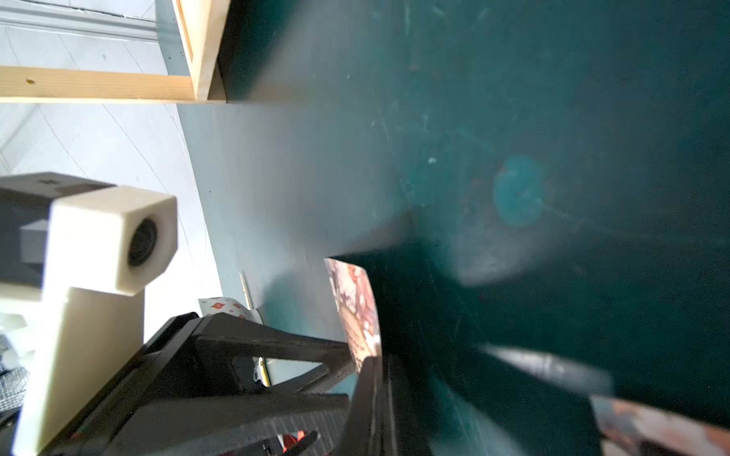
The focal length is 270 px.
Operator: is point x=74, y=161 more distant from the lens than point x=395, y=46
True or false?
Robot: True
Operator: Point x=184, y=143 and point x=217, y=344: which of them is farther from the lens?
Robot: Point x=184, y=143 lies farther out.
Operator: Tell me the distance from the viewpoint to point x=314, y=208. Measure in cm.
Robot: About 14.9cm from the camera.
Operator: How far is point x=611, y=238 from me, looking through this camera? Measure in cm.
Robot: About 5.0cm from the camera.
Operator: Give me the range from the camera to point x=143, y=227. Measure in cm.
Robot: Maybe 11.4cm.
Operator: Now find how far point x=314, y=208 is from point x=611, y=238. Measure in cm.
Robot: That's roughly 12.4cm.
